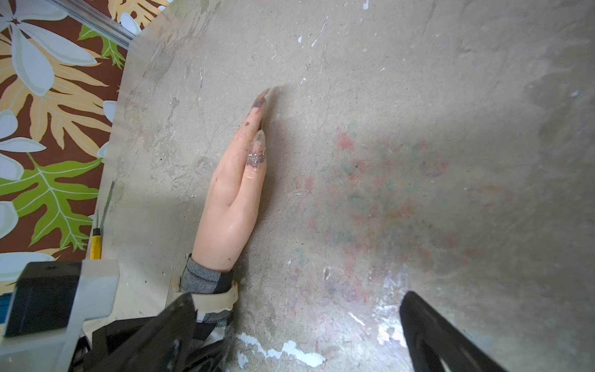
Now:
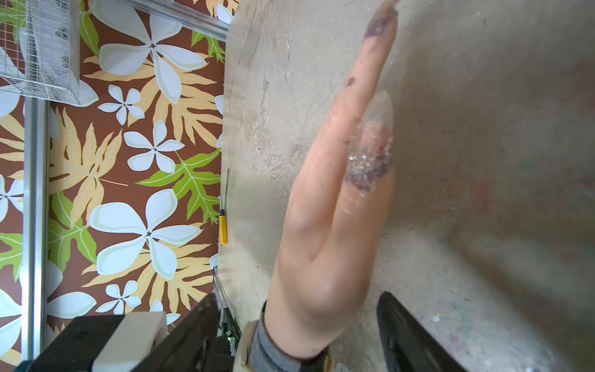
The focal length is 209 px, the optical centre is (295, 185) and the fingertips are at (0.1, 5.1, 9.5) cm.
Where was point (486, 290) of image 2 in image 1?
[310, 235]
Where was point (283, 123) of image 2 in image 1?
[190, 138]
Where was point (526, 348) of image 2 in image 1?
[324, 259]
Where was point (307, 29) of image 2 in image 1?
[219, 70]
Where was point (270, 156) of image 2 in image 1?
[174, 166]
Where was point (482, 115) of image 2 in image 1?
[309, 145]
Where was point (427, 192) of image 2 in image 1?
[286, 186]
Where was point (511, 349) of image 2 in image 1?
[319, 263]
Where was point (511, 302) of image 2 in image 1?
[319, 237]
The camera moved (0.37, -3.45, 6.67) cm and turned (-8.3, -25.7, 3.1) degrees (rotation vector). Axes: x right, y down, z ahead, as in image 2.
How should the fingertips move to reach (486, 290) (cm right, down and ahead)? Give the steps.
Match in image 1: (310, 235)
Lens distortion: small
With the camera's turn undone = (310, 235) rotated by (8.3, 25.7, -3.1) degrees = (415, 205)
Disparity in y = 205 - 290 = -85 px
Pixels from centre = 205 - 185 = 20 px
Depth = (focal length * move down - pixels from centre * move ahead) / disparity = (209 * (-3.45) - 20 * 6.67) / (-85) = (-721.05 - 133.4) / (-85) = -854.45 / (-85) = 10.1 cm
Right of the camera: about 9.2 cm
Down from the camera: about 4.7 cm
Offset = (right, down, depth) - fingertips = (9.2, 4.7, 10.1) - (0.1, 5.1, 9.5) = (9.1, -0.4, 0.6) cm
Would closing now pinch that exact spot? no
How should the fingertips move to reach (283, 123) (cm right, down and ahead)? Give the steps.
Match in image 1: (190, 138)
Lens distortion: small
With the camera's turn undone = (190, 138) rotated by (8.3, 25.7, -3.1) degrees = (287, 115)
Disparity in y = 115 - 123 = -8 px, too small to triangulate
Estimated depth: about 29.4 cm
Right of the camera: about -1.8 cm
Down from the camera: about -8.2 cm
Offset = (right, down, depth) - fingertips = (-1.8, -8.2, 29.4) - (0.1, 5.1, 9.5) = (-1.9, -13.3, 19.9) cm
Would closing now pinch that exact spot? no
